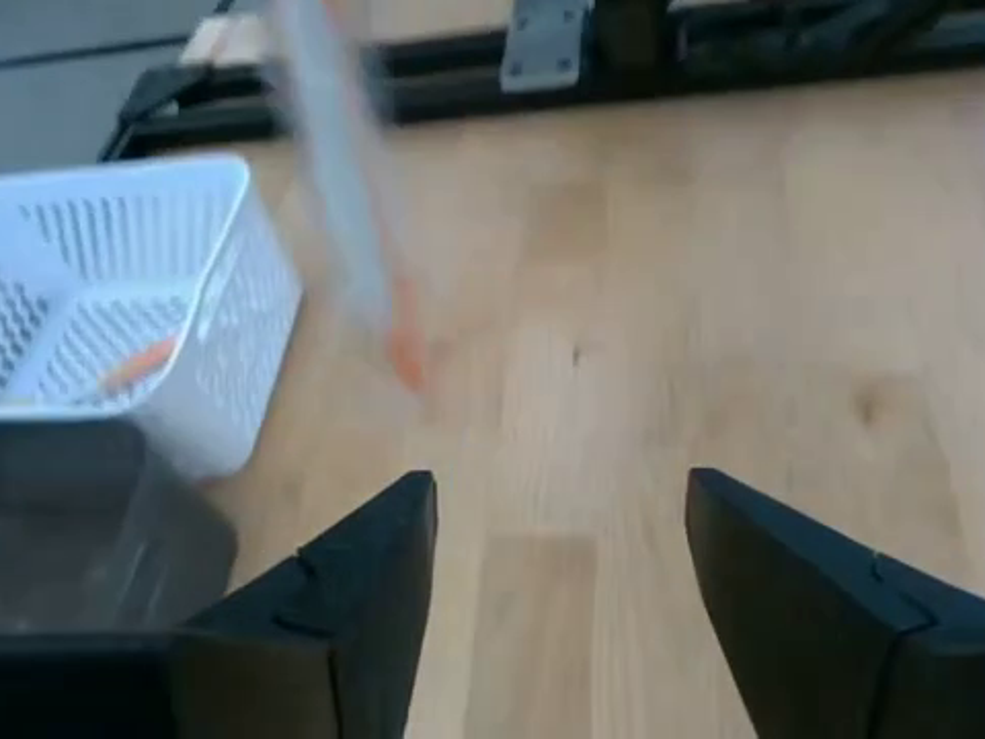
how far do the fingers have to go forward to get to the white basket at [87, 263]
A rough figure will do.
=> 12 in in the pointing direction.
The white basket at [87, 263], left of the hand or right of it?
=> Left, that's it.
